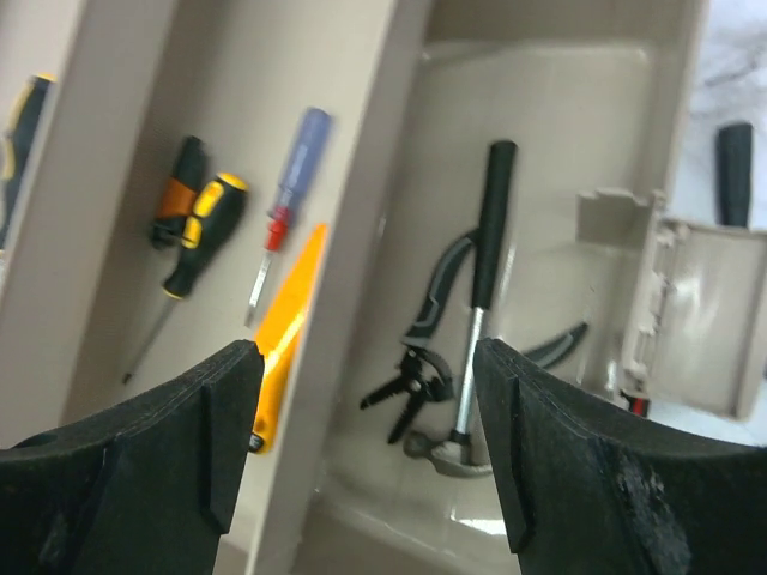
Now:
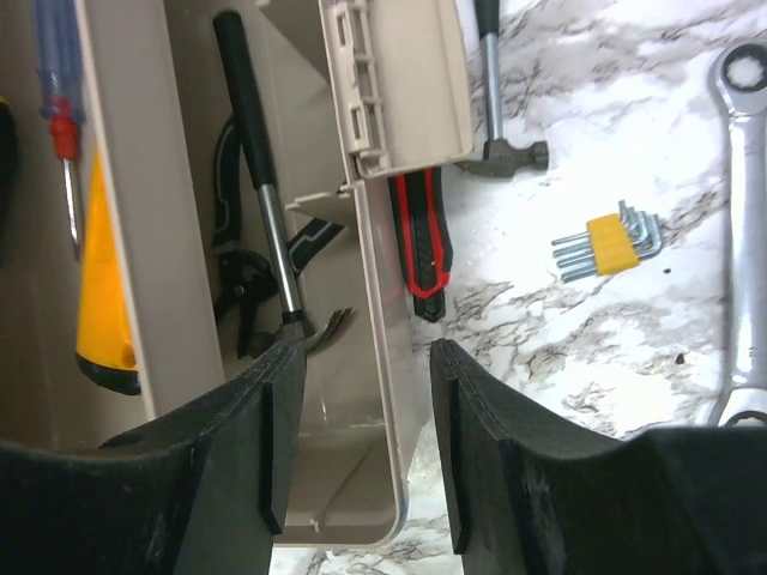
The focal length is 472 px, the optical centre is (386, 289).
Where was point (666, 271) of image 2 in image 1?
out of view
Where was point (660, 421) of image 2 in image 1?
out of view
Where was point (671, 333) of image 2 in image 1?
out of view
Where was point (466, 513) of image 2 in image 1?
on the gripper
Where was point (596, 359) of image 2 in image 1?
out of view
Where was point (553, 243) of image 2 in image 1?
out of view
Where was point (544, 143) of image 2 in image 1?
out of view
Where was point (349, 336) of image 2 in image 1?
hidden
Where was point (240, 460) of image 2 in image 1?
on the gripper
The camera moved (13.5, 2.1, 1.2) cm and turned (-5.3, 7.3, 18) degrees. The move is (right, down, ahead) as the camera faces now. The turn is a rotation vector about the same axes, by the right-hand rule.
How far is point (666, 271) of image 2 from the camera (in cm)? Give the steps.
Same point in image 1: out of view, so can't triangulate
Estimated depth ≈ 27.3 cm
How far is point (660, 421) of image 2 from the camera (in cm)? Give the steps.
Same point in image 1: out of view, so can't triangulate
Estimated depth ≈ 27.7 cm
